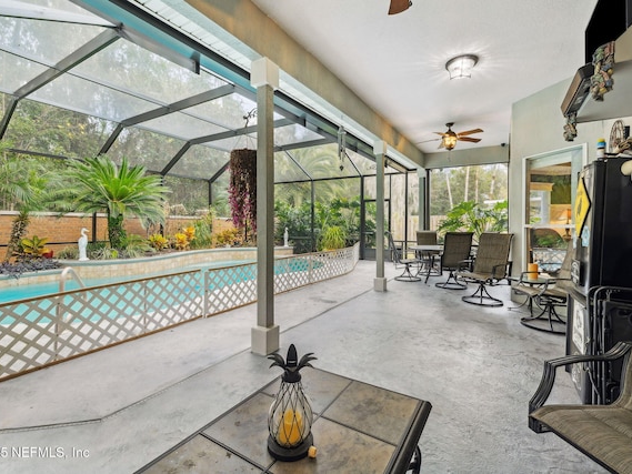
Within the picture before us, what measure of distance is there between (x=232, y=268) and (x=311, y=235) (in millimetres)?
6198

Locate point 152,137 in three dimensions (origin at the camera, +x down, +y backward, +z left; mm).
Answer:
(-2855, -8672, 4652)

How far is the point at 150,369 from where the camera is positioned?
2623 mm

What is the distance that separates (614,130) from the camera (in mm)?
2271

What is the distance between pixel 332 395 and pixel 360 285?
484 centimetres

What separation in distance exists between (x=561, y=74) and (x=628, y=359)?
13.2 feet

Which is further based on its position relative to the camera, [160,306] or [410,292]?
[410,292]

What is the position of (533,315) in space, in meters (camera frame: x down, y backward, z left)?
(1.11, -4.15, -3.06)

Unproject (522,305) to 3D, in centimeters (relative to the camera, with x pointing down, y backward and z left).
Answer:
(108, -464, -324)

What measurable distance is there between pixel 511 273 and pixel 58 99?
9334mm

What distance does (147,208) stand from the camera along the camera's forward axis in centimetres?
794

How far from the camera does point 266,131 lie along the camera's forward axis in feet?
9.45

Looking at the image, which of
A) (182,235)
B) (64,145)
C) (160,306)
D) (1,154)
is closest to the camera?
(160,306)

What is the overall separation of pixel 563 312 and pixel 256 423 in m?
5.00

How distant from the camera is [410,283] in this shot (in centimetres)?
640

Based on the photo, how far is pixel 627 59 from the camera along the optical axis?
1.71m

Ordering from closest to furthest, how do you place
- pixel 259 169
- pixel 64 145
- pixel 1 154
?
pixel 259 169, pixel 1 154, pixel 64 145

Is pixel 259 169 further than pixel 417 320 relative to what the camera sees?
No

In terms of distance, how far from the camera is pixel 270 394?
4.78 feet

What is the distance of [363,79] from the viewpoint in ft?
13.1

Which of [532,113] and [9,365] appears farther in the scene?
[532,113]

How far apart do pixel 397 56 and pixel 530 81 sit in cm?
215

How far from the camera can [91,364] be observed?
8.91ft
